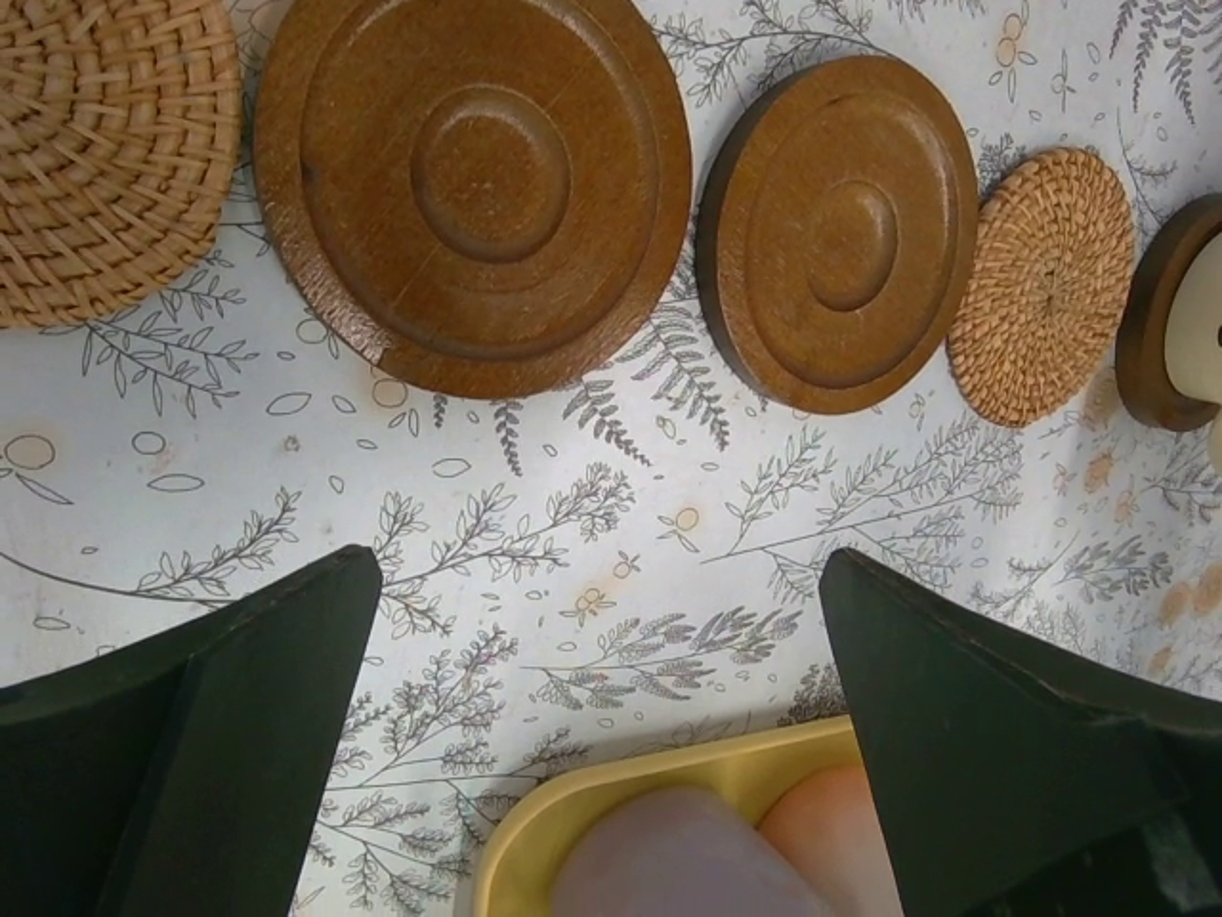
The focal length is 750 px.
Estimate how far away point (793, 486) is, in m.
0.266
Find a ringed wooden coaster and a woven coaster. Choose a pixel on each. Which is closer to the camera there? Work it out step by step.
Ringed wooden coaster: at (1152, 400), depth ~ 33.7 cm
Woven coaster: at (1033, 329), depth ~ 29.3 cm
Comparison: 29.3 < 33.7
Closer: woven coaster
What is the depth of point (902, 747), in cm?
11.1
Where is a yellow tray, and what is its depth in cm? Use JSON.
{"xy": [749, 772], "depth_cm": 29.2}
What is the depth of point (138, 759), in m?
0.075
